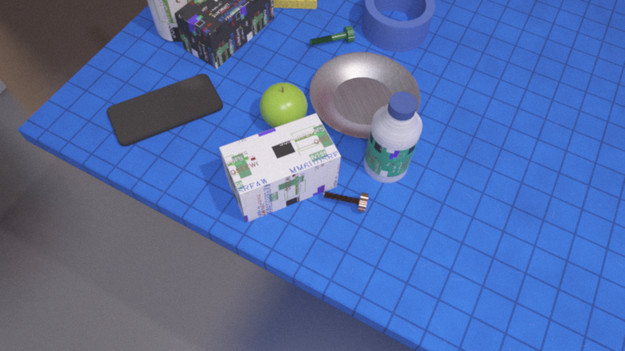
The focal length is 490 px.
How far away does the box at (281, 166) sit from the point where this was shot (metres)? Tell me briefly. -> Somewhere near 0.540 m.
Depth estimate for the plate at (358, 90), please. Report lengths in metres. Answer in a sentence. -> I'd say 0.687 m.
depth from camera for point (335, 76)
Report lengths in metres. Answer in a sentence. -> I'd estimate 0.691 m.
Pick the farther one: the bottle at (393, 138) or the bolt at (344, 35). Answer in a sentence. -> The bolt is farther.
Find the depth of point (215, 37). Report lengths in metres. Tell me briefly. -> Approximately 0.663 m.
